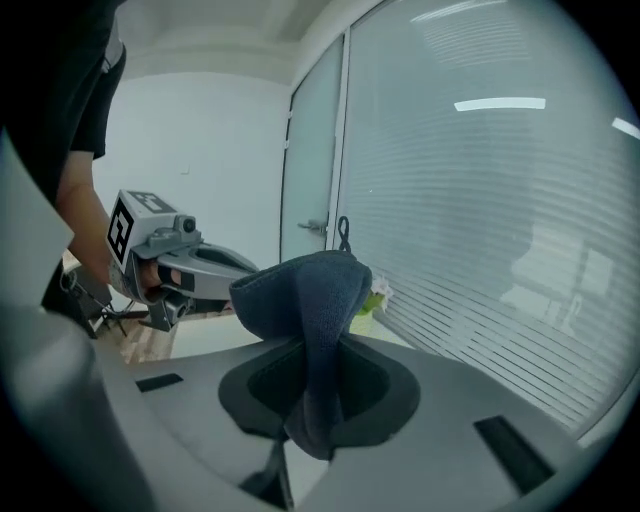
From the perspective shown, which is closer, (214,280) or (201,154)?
(214,280)

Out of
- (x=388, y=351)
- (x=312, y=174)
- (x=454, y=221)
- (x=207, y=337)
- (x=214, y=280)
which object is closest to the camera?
(x=388, y=351)

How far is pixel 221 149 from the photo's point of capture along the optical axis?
1.005 metres

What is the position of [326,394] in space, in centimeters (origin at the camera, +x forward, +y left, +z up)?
(7.7, -0.3, -8.9)

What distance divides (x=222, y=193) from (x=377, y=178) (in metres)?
1.287

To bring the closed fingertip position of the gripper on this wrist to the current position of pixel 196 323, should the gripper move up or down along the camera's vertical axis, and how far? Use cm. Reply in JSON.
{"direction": "down", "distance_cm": 15.0}

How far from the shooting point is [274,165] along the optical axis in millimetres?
1263

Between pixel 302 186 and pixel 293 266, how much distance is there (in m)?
0.998

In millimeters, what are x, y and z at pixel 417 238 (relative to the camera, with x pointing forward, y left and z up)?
(376, -264, 48)

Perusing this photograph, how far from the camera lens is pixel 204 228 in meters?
1.142

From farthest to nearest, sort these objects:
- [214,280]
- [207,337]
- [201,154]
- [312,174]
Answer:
[201,154] → [312,174] → [207,337] → [214,280]

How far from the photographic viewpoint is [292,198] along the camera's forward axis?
1155mm

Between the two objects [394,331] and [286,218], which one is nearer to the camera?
[394,331]

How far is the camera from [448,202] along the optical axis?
0.955 ft

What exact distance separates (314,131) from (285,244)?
960 mm

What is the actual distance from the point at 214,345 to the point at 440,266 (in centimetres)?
60.8

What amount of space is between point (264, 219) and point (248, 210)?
6.78 inches

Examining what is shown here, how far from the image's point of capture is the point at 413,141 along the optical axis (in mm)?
334

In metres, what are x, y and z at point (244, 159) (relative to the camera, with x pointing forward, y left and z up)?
(1.127, 0.687, 0.861)

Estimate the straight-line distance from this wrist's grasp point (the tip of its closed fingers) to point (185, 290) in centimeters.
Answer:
11.8

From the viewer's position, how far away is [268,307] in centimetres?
9.4

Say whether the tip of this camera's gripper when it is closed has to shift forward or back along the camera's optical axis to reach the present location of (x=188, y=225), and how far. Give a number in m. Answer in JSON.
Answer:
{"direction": "forward", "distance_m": 0.036}

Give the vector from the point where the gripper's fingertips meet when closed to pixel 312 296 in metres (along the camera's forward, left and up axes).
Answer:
(-0.018, -0.001, 0.029)

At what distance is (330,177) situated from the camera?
67.0cm

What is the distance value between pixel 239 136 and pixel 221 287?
1558 mm

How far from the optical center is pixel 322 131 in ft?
2.283

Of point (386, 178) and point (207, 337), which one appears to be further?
point (386, 178)
